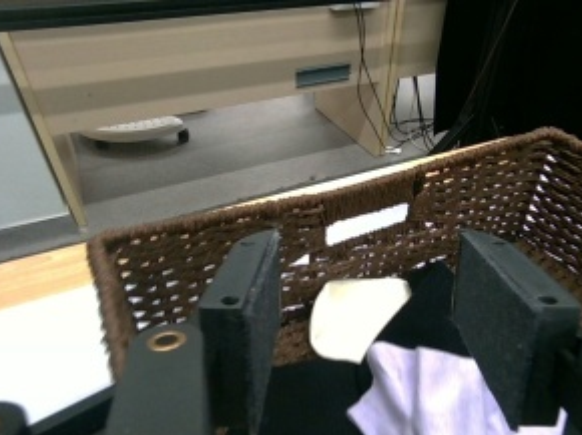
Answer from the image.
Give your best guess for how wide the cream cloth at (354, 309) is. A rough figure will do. 54 mm
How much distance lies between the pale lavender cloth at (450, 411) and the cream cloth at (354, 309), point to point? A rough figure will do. 108 mm
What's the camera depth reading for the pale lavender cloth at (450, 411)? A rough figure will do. 255 mm
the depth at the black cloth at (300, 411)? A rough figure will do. 283 mm
